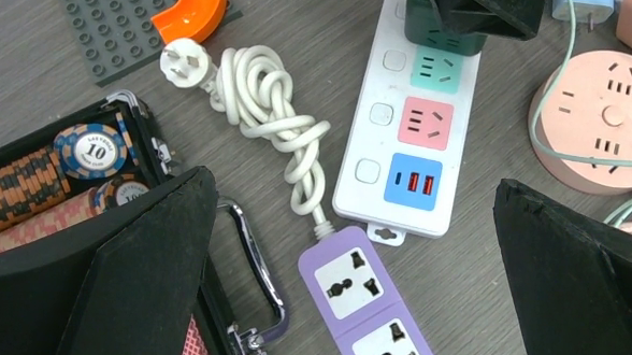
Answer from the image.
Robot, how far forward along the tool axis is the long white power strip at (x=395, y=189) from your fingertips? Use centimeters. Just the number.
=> 8.6
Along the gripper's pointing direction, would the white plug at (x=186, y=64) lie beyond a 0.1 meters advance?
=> yes
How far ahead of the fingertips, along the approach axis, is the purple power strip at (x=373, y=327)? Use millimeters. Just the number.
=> 8
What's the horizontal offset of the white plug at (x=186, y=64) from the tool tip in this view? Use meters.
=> left by 0.120
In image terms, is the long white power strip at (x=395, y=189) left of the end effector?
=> no
